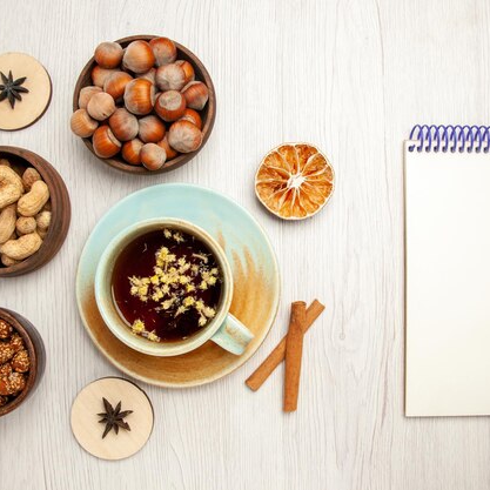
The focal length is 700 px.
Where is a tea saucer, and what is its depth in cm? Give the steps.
Location: (243, 273)
Endpoints: (149, 383), (217, 193)
Apparent size = √((217 - 149)² + (383 - 193)²) = 202 px
True size ≈ 14.7 cm
Distance = focal length · true size / apparent size = 700 · 14.7 / 202 = 50.9 cm
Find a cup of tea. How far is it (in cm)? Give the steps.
Location: (168, 289)
Endpoints: (107, 246), (246, 346)
Apparent size = √((246 - 107)² + (346 - 246)²) = 171 px
True size ≈ 11.9 cm
Distance = focal length · true size / apparent size = 700 · 11.9 / 171 = 48.7 cm
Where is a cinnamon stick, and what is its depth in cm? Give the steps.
Location: (294, 355)
Endpoints: (289, 410), (297, 301)
Apparent size = √((297 - 289)² + (410 - 301)²) = 109 px
True size ≈ 8.2 cm
Distance = focal length · true size / apparent size = 700 · 8.2 / 109 = 52.7 cm
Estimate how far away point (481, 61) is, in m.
0.555
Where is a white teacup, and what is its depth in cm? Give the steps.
Location: (210, 331)
Endpoints: (102, 254), (247, 344)
Apparent size = √((247 - 102)² + (344 - 254)²) = 171 px
True size ≈ 11.4 cm
Distance = focal length · true size / apparent size = 700 · 11.4 / 171 = 46.7 cm
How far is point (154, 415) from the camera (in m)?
0.534
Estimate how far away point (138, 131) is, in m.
0.495
